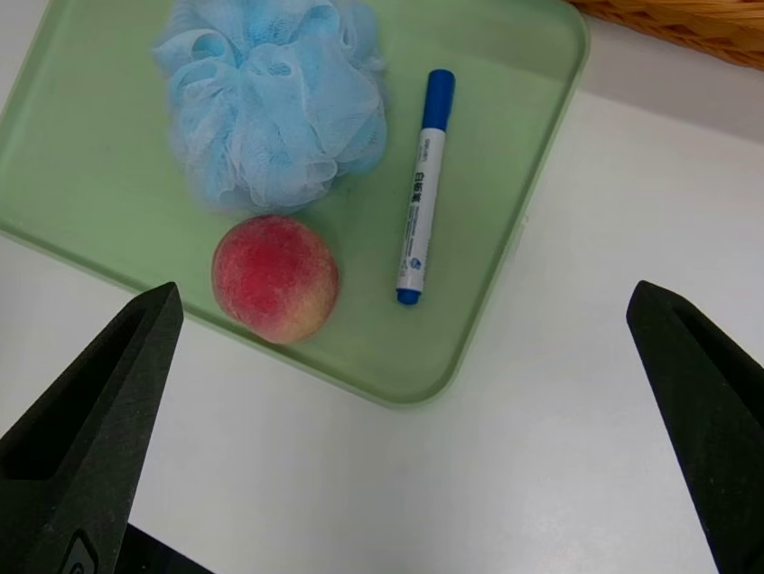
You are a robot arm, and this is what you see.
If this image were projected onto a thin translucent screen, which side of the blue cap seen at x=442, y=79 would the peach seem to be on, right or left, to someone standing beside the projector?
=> left
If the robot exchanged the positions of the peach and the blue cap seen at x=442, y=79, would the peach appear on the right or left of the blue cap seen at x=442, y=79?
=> right
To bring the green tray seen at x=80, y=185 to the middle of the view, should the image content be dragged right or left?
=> right
